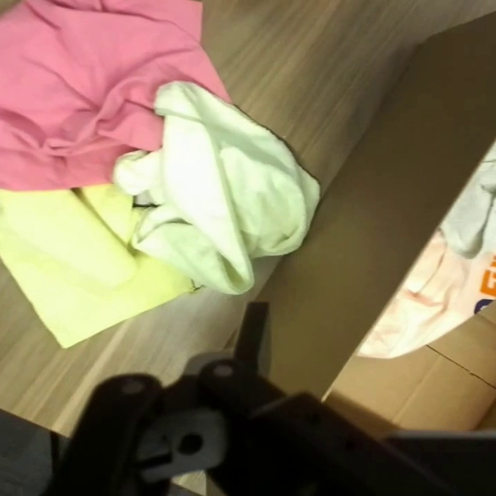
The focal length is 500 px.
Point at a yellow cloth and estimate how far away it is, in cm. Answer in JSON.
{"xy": [91, 281], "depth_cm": 52.2}
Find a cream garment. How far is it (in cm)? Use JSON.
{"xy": [225, 181], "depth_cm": 48.8}
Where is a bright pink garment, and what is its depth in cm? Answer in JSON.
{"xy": [14, 95], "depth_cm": 45.1}
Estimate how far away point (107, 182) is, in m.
0.506
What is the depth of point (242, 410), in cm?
10.0
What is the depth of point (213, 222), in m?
0.487
